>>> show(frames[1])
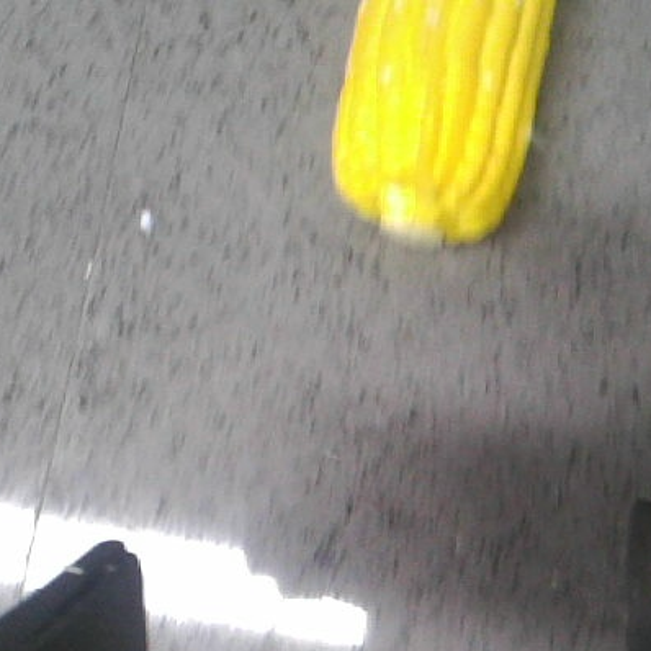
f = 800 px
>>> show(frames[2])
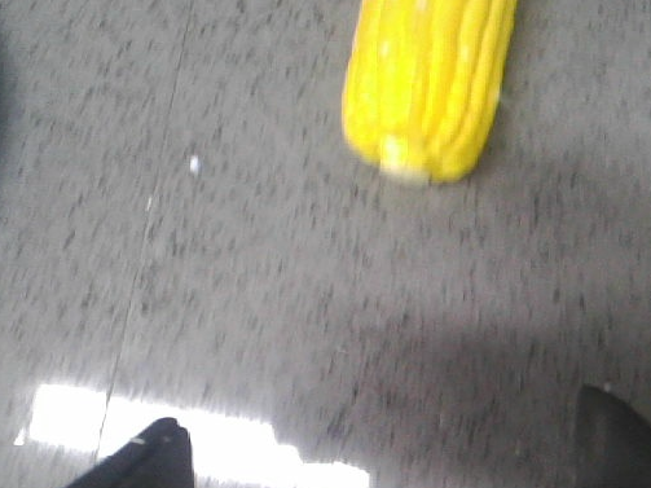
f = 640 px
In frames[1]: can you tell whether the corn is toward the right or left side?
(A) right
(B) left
(A) right
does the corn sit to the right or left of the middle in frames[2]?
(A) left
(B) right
(B) right
